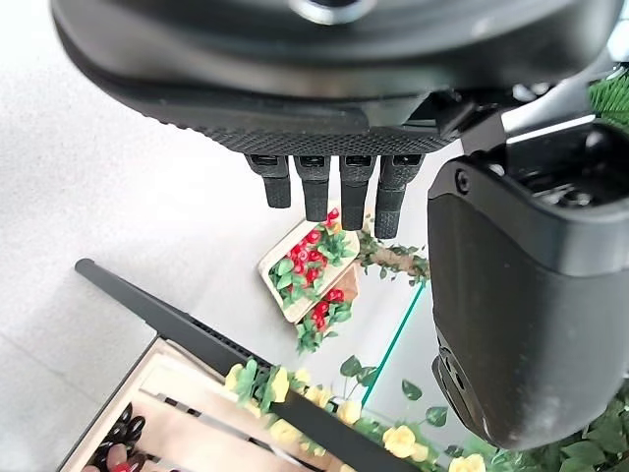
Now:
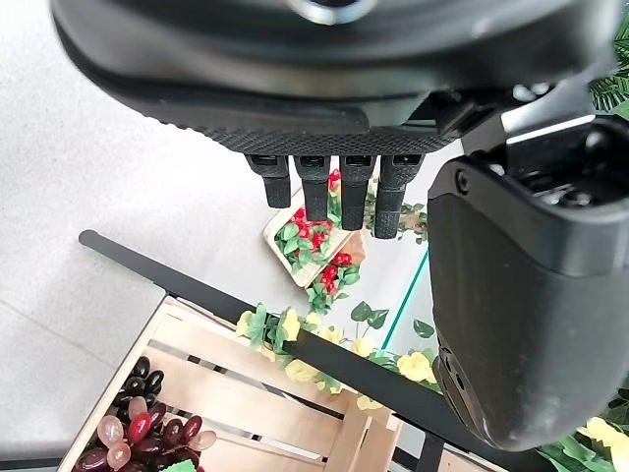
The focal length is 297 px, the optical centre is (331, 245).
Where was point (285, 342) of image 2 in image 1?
[272, 403]
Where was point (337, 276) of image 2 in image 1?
[328, 313]
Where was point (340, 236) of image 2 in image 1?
[334, 272]
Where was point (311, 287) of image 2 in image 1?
[301, 323]
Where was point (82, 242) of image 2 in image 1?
[77, 270]
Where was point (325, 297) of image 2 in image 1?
[315, 334]
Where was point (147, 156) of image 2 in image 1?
[154, 190]
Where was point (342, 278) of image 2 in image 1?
[333, 315]
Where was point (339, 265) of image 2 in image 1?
[331, 302]
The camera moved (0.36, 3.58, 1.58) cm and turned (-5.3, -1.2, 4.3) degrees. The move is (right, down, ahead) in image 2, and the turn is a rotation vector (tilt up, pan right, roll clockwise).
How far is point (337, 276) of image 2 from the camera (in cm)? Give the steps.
Same point in image 1: (328, 313)
Lens distortion: small
Corrected for the turn = (328, 313) rotated by (5.3, 1.2, -4.3) degrees = (338, 284)
Shift in y = 284 − 276 = 8 px, too small to triangulate
Depth by eye ≈ 124.9 cm
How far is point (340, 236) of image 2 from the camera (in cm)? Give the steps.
Same point in image 1: (334, 272)
Lens distortion: small
Corrected for the turn = (334, 272) rotated by (5.3, 1.2, -4.3) degrees = (341, 244)
Shift in y = 244 − 236 = 8 px, too small to triangulate
Depth by eye ≈ 117.8 cm
